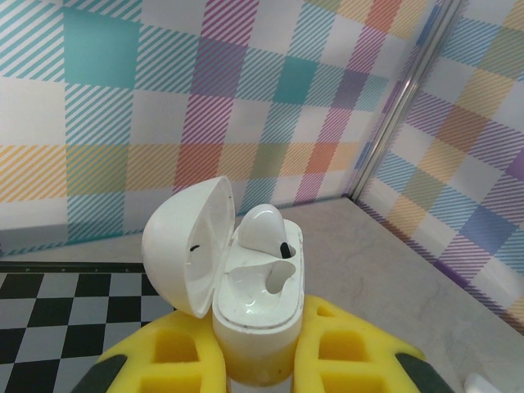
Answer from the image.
Is a gripper opening of 0.3 inches wide enough to fit around the lid? Write 1 for yes and 0 for no. -> 0
Measured from the camera's view, what's the offset of the charging case seen at (199, 269) from the lid seen at (188, 232) in left/right, up/down and forward/back? Answer in inches. -> Right by 0.1 inches, down by 0.3 inches, forward by 0.1 inches.
